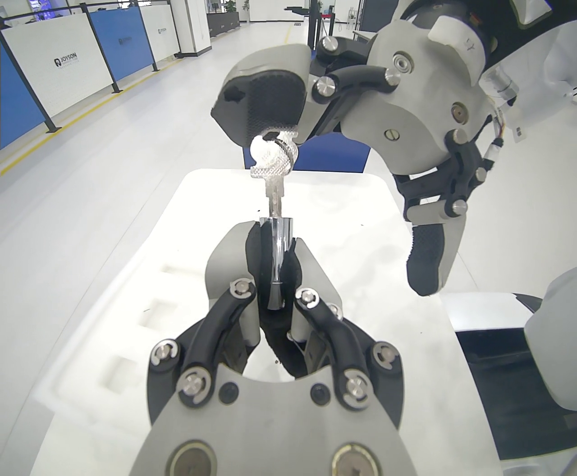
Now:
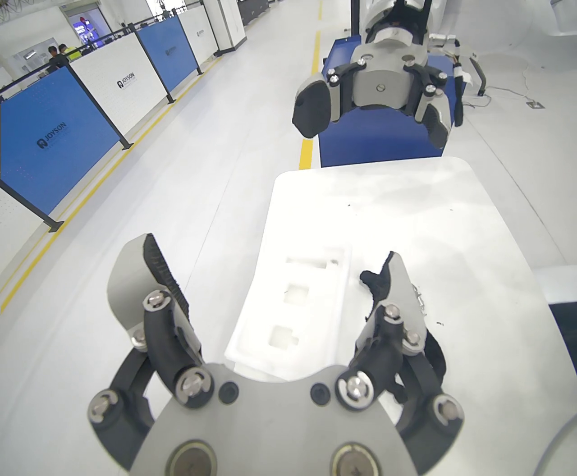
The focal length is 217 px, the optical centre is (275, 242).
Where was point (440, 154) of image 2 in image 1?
[361, 170]
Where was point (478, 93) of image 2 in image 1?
hidden
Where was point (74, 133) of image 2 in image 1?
out of view
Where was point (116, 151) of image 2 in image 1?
[39, 133]
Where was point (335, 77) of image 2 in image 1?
moved
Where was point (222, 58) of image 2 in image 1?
[182, 61]
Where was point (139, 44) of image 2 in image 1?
[89, 26]
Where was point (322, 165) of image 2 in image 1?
[246, 168]
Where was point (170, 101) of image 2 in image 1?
[115, 90]
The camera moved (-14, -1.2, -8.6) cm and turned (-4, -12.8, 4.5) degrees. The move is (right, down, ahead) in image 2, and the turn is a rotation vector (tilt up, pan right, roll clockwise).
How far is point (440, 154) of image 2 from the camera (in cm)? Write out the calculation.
Match in image 1: (361, 170)
Lens distortion: too large to triangulate
Depth by eye ≈ 68.0 cm
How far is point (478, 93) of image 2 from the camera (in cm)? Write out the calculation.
Match in image 1: hidden, so can't triangulate
Depth by eye ≈ 190.0 cm
